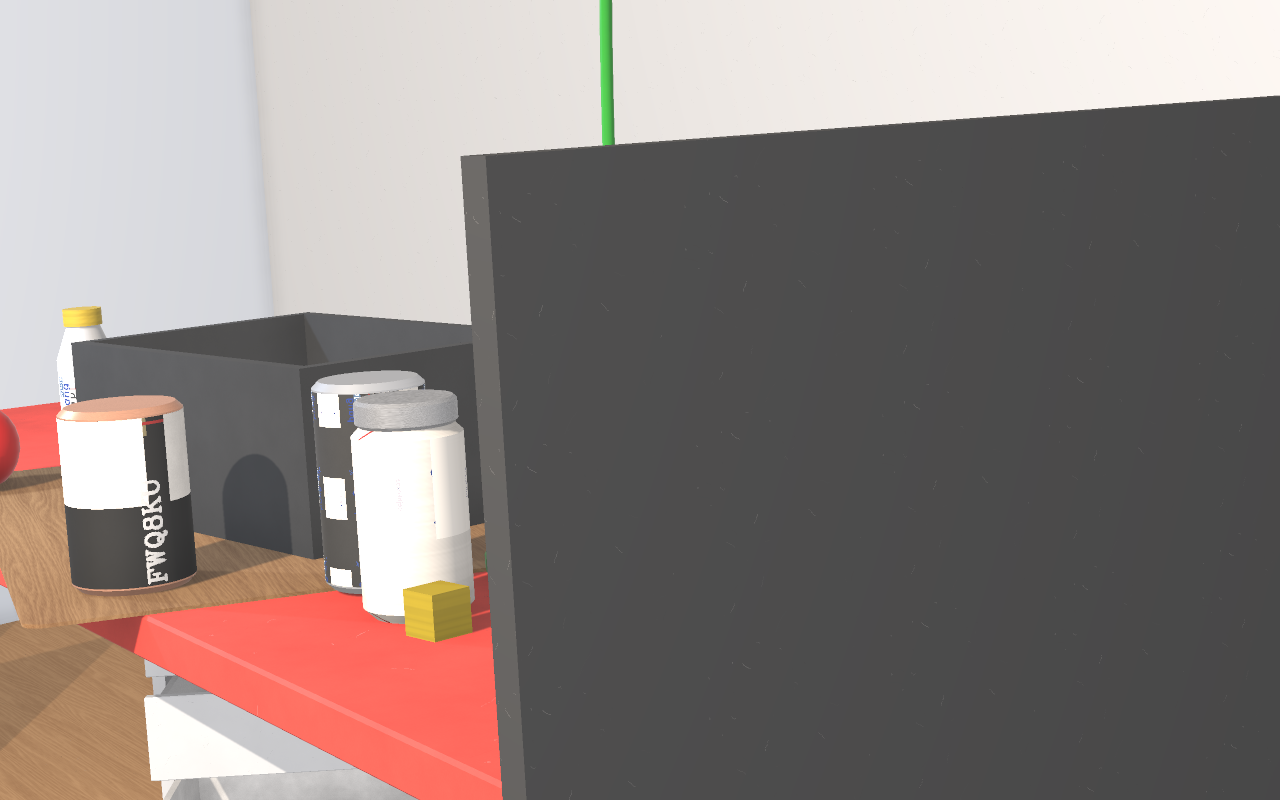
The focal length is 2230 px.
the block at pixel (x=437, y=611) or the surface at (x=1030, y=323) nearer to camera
surface at (x=1030, y=323)
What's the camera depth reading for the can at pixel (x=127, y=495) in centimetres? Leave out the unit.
131
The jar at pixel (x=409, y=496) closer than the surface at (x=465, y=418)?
yes
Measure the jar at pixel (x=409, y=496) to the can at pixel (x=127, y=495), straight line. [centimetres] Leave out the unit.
20
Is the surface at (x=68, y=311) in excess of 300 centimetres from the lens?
no
